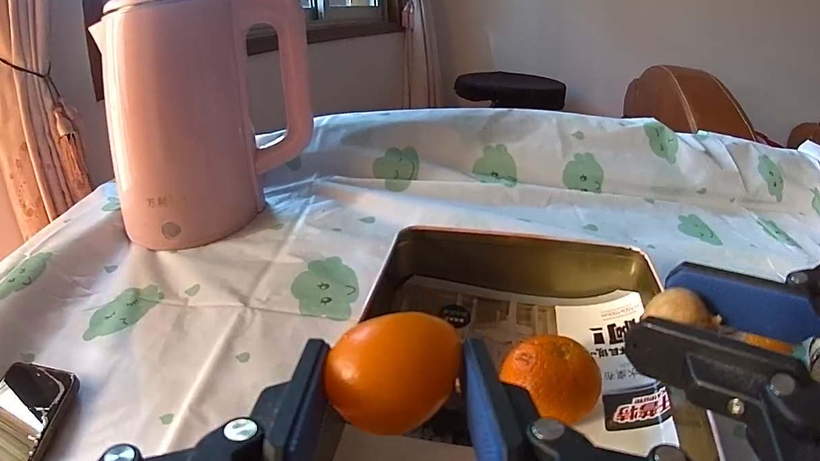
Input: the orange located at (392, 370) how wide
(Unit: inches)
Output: The orange located at (392, 370): about 1.4 in.
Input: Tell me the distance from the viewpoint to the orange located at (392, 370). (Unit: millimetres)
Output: Maybe 99 mm.
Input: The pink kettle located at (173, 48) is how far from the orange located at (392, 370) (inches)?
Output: The distance is about 11.3 in.
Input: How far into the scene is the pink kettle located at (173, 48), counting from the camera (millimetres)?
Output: Depth: 254 mm.
